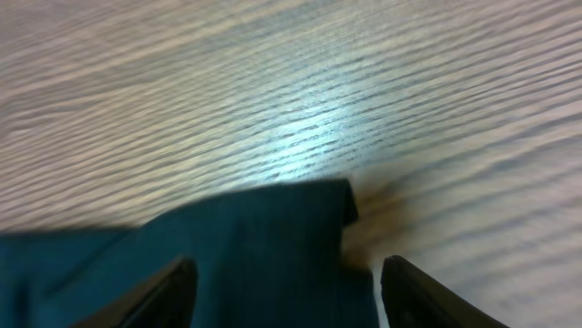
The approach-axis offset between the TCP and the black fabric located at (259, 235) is 0.04 meters.
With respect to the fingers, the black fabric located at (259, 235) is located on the left.
